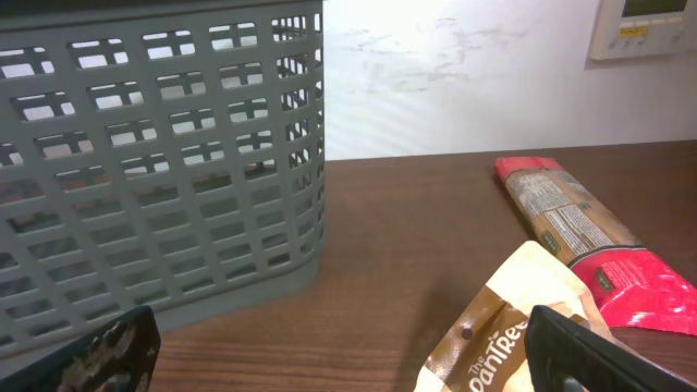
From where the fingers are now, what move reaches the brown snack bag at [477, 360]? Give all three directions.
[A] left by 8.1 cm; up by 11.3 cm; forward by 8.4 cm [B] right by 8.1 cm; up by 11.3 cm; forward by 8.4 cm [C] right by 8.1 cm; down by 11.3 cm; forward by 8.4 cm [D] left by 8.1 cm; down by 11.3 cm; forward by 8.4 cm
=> [C]
